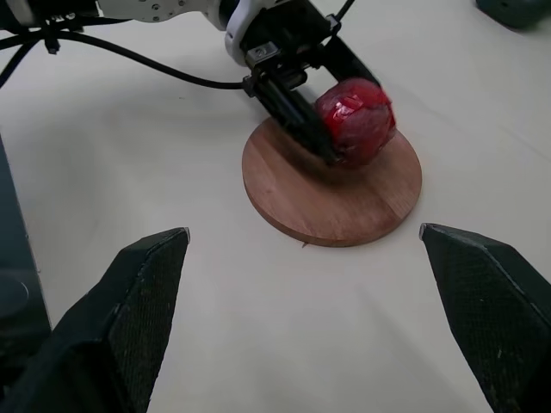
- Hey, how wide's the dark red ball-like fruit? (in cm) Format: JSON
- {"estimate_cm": 4.6}
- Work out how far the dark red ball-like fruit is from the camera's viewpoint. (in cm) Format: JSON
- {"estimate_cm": 22.7}
